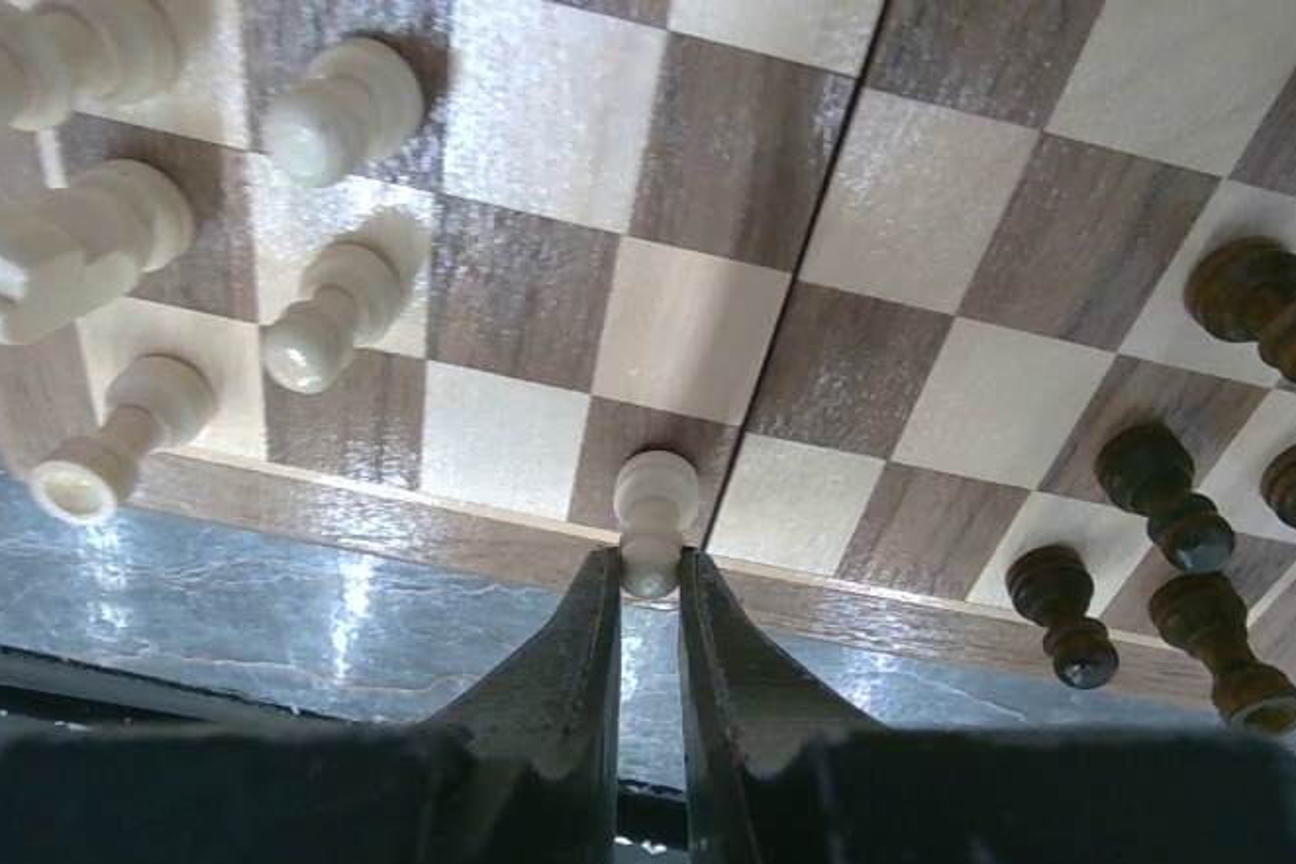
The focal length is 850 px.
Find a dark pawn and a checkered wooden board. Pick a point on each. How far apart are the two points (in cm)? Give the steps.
Dark pawn: pixel (1142, 465), depth: about 14.9 cm
Checkered wooden board: pixel (820, 226), depth: about 13.3 cm
Difference in the image plane: about 7.1 cm
Depth difference = 14.9 - 13.3 = 1.6 cm
Total distance = sqrt(difference in the image plane^2 + depth difference^2) = sqrt(7.1^2 + 1.6^2) = 7.3 cm
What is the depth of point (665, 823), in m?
0.284
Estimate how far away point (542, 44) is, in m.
0.119
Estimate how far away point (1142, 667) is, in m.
0.191
